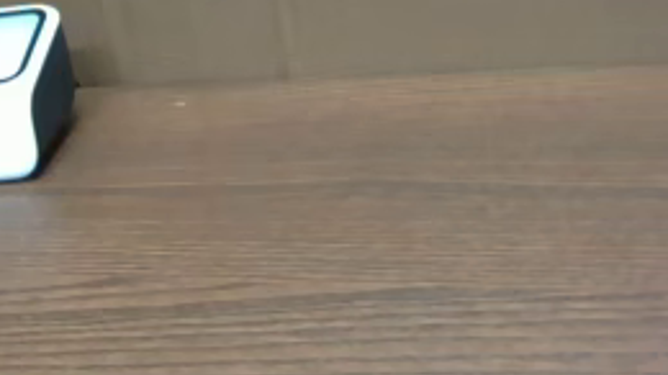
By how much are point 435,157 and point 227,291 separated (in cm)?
16.9

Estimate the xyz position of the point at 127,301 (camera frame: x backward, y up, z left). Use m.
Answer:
(-0.433, -0.059, 0.108)

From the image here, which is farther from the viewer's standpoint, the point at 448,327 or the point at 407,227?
the point at 407,227

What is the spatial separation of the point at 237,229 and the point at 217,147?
0.107 m

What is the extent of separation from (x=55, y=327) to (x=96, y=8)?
33.2cm

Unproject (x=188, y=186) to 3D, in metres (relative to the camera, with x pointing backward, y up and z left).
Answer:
(-0.531, 0.001, 0.094)

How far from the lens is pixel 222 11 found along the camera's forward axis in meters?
0.647

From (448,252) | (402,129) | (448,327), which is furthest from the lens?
(402,129)

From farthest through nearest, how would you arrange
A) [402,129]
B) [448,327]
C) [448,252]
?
[402,129]
[448,252]
[448,327]

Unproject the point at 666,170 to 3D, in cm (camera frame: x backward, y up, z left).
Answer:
(-48.8, 1.1, -18.6)

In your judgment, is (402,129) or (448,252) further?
(402,129)

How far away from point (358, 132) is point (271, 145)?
0.197 feet

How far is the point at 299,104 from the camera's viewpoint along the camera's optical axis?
621mm

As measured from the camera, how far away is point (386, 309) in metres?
0.410

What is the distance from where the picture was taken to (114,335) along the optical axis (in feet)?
1.349

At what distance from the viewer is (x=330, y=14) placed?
0.633m

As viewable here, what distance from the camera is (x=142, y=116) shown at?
2.084 feet

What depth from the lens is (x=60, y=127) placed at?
24.83 inches

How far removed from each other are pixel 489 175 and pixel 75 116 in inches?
13.15

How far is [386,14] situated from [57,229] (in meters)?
0.288

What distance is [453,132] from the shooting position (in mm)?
555

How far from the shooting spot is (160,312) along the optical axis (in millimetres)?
424
